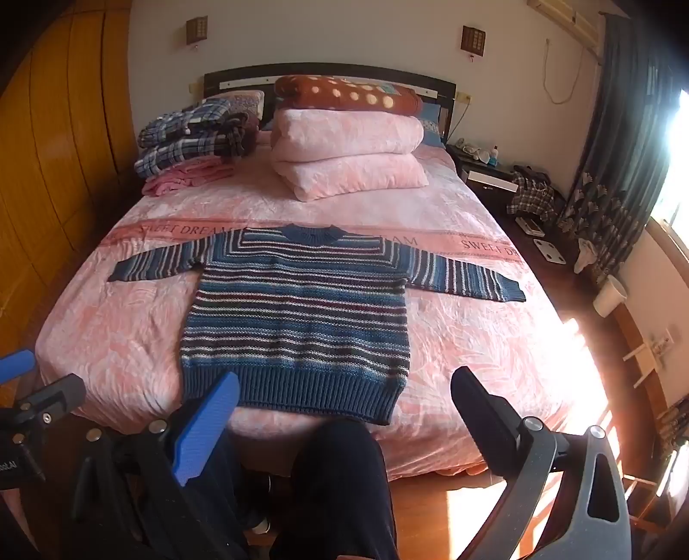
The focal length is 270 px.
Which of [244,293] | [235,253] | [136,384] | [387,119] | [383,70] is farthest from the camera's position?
[383,70]

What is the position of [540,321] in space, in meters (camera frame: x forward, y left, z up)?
(0.616, -0.574, -0.080)

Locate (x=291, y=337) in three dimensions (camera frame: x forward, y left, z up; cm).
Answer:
(51.6, 10.5, -8.8)

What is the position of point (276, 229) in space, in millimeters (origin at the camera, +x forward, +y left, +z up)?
(763, 205, 194)

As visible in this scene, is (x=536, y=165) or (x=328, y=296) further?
(x=536, y=165)

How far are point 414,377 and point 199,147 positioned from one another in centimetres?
115.5

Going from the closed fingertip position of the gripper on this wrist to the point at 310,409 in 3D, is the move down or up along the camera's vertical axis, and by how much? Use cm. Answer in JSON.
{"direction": "down", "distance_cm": 15.9}

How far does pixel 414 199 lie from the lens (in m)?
1.007

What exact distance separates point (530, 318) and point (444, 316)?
0.299 metres

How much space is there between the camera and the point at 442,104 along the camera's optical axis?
1523 millimetres

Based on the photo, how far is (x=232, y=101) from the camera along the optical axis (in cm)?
112.2

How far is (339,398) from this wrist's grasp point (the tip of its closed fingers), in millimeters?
333

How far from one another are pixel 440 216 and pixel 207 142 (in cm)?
101.2

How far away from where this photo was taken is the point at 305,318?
556mm

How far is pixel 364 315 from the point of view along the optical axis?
0.570m

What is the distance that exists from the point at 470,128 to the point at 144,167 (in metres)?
2.254

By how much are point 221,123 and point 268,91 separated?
95.9 cm

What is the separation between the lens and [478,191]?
1603 mm

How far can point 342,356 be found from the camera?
0.492 meters

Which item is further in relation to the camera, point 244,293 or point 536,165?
point 536,165

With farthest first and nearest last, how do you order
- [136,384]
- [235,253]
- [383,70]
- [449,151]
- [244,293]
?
[449,151] → [383,70] → [235,253] → [244,293] → [136,384]

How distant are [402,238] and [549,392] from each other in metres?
0.618

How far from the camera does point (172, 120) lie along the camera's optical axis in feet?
2.646

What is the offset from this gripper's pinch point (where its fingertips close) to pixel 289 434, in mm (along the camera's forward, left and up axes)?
(278, 97, -209)

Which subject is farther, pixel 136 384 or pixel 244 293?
pixel 244 293

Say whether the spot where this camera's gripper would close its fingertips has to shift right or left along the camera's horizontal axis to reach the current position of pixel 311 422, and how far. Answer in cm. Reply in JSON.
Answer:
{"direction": "left", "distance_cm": 5.7}

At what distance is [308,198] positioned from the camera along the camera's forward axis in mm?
908
